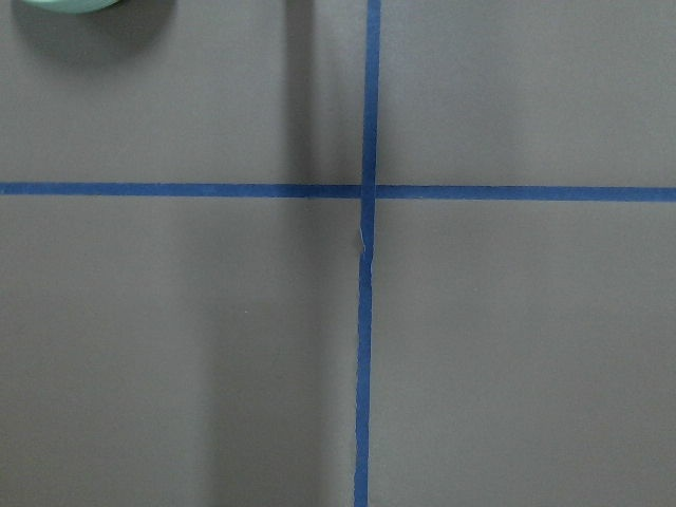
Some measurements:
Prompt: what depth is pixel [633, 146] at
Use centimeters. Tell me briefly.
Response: The distance between the lens and pixel [633, 146] is 35.0 centimeters.

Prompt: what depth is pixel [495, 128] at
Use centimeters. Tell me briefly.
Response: The distance between the lens and pixel [495, 128] is 35.7 centimeters.

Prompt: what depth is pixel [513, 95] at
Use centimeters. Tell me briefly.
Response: The distance between the lens and pixel [513, 95] is 35.6 centimeters.

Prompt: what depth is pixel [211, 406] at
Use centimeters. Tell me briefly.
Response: The distance between the lens and pixel [211, 406] is 37.2 centimeters.

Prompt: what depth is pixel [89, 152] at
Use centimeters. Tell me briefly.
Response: The distance between the lens and pixel [89, 152] is 38.1 centimeters.

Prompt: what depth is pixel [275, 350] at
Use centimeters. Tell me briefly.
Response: The distance between the lens and pixel [275, 350] is 36.9 centimeters.

